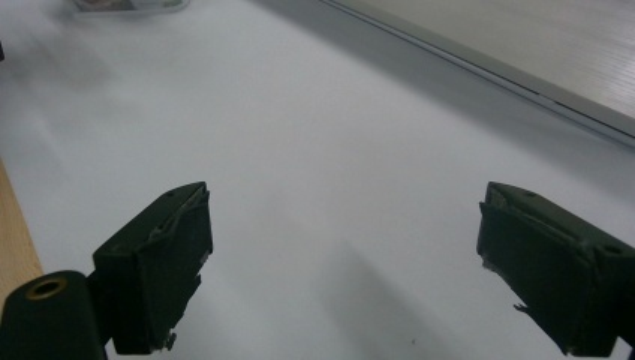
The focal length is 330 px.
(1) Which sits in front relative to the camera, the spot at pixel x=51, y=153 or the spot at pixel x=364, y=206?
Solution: I'd say the spot at pixel x=364, y=206.
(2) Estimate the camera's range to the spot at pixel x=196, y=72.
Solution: The camera is 24 cm from the spot at pixel x=196, y=72.
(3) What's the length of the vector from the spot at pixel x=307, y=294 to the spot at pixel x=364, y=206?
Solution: Approximately 5 cm.
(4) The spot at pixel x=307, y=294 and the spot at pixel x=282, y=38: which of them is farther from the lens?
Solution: Looks like the spot at pixel x=282, y=38.
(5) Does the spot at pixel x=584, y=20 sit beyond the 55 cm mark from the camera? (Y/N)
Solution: N
